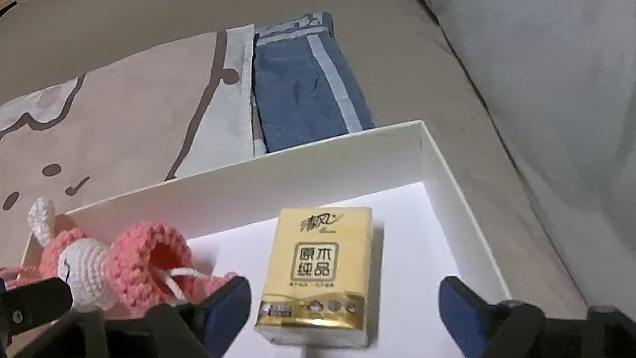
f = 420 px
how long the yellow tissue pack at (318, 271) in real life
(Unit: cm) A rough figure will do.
~7cm
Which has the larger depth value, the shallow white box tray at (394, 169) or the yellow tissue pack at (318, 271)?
the shallow white box tray
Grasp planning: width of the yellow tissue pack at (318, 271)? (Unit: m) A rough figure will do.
~0.05m
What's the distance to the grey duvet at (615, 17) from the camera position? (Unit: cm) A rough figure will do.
~21cm
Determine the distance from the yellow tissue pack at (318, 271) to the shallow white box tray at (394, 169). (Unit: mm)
~80mm
